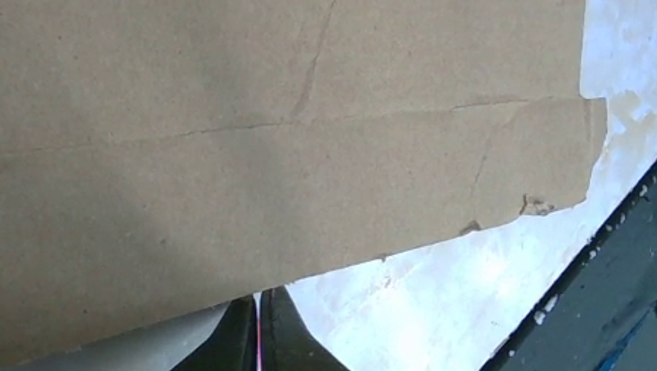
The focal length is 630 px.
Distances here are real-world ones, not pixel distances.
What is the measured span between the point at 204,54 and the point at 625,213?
0.791 ft

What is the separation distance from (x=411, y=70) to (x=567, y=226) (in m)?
0.125

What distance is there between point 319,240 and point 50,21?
86mm

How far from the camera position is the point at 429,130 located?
0.192 meters

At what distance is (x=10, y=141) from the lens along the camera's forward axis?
10.7 cm

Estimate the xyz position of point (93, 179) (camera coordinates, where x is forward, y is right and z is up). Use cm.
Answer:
(11.9, -4.6, 0.1)

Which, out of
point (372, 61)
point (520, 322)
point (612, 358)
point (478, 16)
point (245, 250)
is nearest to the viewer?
point (245, 250)

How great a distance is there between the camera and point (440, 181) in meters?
0.200

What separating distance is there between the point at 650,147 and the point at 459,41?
0.167 m

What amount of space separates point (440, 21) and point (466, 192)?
5.6cm

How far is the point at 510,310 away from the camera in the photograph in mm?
246

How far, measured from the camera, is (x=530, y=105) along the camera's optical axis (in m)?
0.233

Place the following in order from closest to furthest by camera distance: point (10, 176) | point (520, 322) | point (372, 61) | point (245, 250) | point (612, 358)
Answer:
point (10, 176)
point (245, 250)
point (372, 61)
point (520, 322)
point (612, 358)

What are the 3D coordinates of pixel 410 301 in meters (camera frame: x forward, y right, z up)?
(0.202, 0.025, -0.037)

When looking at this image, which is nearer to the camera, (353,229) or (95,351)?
(95,351)

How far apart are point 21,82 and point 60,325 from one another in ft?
0.154

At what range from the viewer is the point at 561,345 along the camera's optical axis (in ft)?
0.907

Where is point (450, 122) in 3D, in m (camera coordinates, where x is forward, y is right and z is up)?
(0.200, 0.037, 0.019)

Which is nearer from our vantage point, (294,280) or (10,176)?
(10,176)

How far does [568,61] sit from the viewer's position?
249mm

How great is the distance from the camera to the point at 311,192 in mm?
161

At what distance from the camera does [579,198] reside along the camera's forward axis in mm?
271

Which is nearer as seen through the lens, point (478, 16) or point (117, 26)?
point (117, 26)
